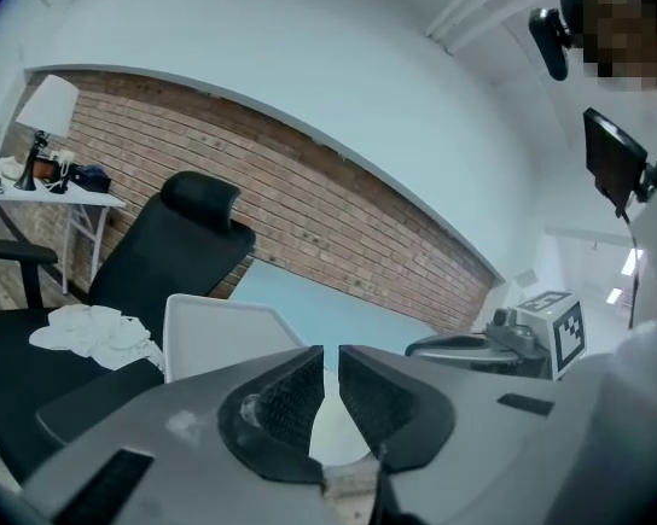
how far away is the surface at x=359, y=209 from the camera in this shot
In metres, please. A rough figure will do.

About 0.99 m

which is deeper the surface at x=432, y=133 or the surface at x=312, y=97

The surface at x=432, y=133

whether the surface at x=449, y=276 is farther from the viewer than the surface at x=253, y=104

Yep

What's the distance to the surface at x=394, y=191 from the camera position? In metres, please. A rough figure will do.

About 1.02 m

